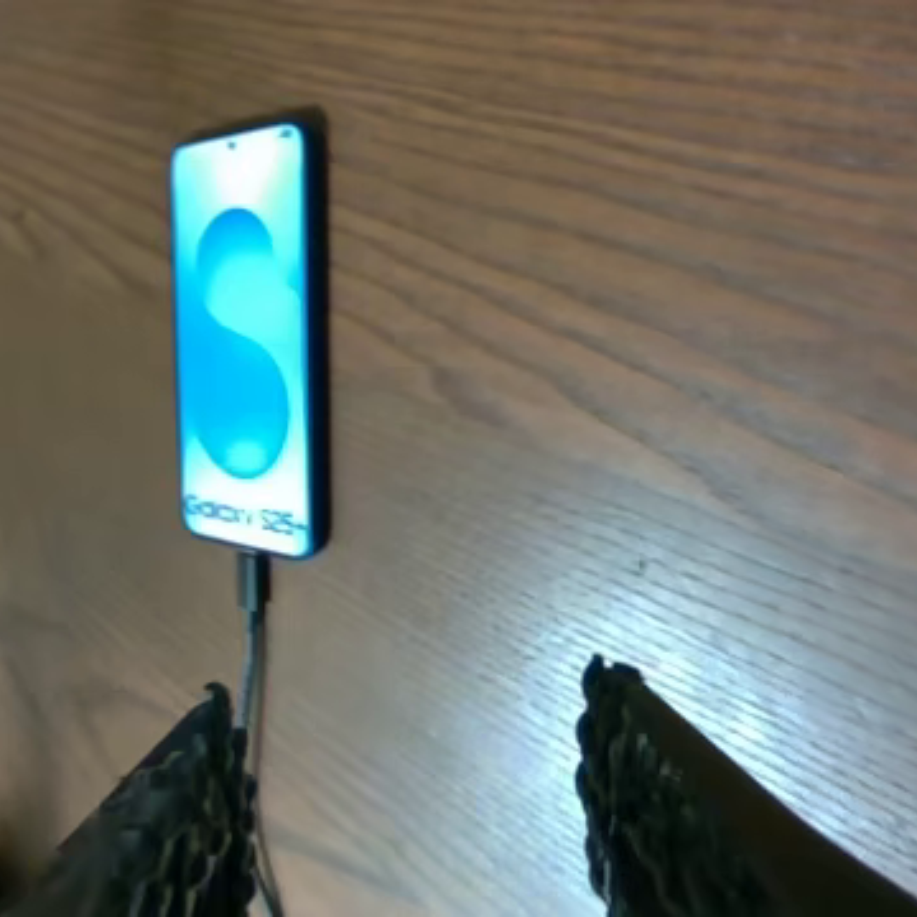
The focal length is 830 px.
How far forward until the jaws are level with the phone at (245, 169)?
Still 24.4 cm.

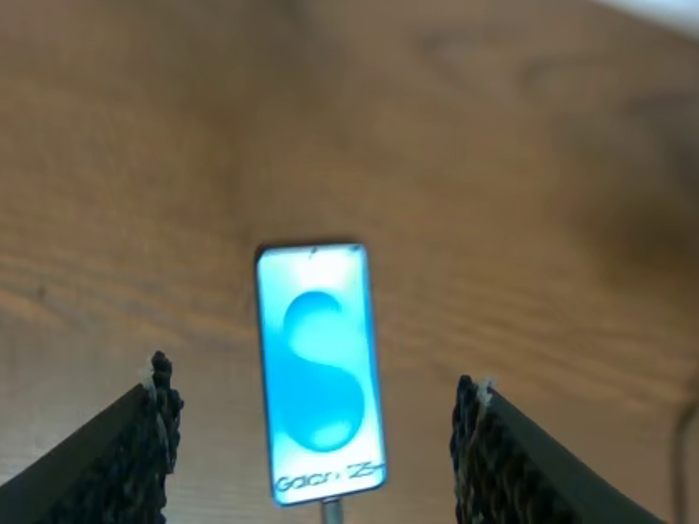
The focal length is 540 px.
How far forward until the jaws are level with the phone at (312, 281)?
Still 23.3 cm.

